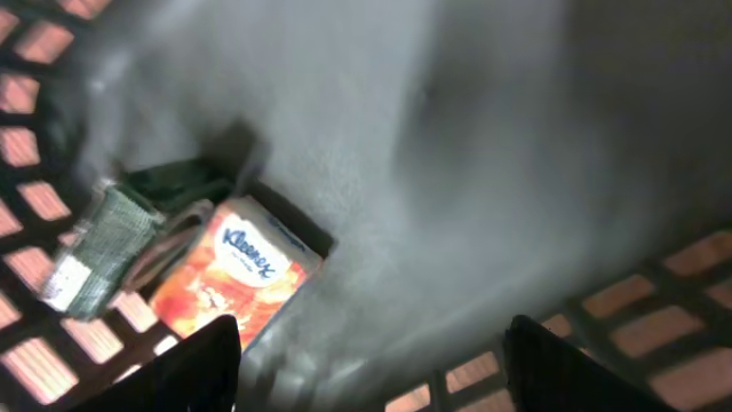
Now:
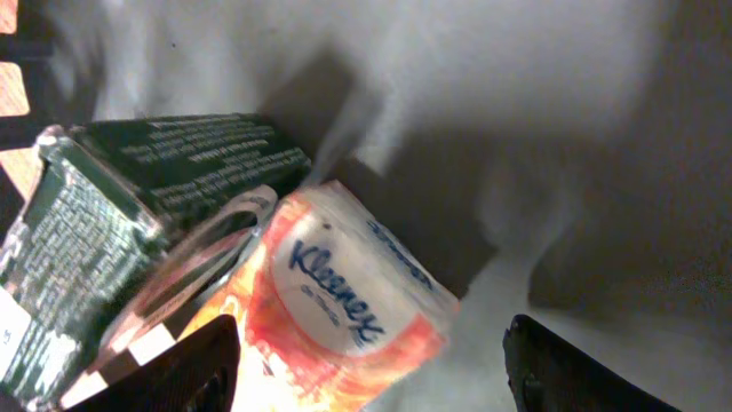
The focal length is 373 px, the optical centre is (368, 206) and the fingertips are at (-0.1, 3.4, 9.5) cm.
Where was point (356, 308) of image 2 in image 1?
[261, 261]
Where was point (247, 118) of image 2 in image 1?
[193, 162]
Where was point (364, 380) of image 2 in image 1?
[268, 300]
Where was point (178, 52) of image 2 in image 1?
[143, 121]
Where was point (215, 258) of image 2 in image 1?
[175, 246]
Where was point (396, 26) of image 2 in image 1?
[276, 108]
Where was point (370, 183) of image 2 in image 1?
[267, 195]
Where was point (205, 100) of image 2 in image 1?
[162, 150]
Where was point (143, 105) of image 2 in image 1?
[118, 152]
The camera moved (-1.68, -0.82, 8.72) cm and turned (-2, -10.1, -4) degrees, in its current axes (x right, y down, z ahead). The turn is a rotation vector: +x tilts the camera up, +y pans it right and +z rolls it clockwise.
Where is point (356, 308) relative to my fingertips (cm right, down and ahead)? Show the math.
Same point in image 1: (261, 261)
Lens distortion: small
With the camera's turn undone = (261, 261) rotated by (2, 10.1, 4) degrees = (327, 241)
Shift in y = 241 − 308 = -67 px
Pixels from centre = 241 − 206 = 35 px
Depth = (focal length × move down − pixels from centre × move ahead) / shift = (373 × (-0.82) − 35 × 8.72) / (-67) = (-305.86 − 305.2) / (-67) = -611.06 / (-67) = 9.1 cm
Right of the camera = (x − centre x) × depth / focal length = (356 − 368) × 9.1 / 373 = -0.3 cm
Down from the camera = (y − centre y) × depth / focal length = (308 − 206) × 9.1 / 373 = 2.5 cm
Offset = (right, down, depth) − fingertips = (-0.3, 2.5, 9.1) − (-0.1, 3.4, 9.5) = (-0.2, -0.9, -0.4) cm
Would the fingertips close on that exact spot? yes
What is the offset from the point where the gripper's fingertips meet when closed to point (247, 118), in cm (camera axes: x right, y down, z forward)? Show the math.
Same point in image 1: (193, 162)
Lens distortion: small
With the camera's turn undone = (193, 162) rotated by (2, 10.1, 4) degrees = (271, 143)
Shift in y = 143 − 118 = 25 px
Pixels from centre = 143 − 206 = -63 px
Depth = (focal length × move down − pixels from centre × move ahead) / shift = (373 × (-0.82) − (-63) × 8.72) / 25 = (-305.86 − (-549.36)) / 25 = 243.5 / 25 = 9.7 cm
Right of the camera = (x − centre x) × depth / focal length = (247 − 368) × 9.7 / 373 = -3.1 cm
Down from the camera = (y − centre y) × depth / focal length = (118 − 206) × 9.7 / 373 = -2.3 cm
Offset = (right, down, depth) − fingertips = (-3.1, -2.3, 9.7) − (-0.1, 3.4, 9.5) = (-3.0, -5.7, 0.2) cm
Would the fingertips close on that exact spot? no
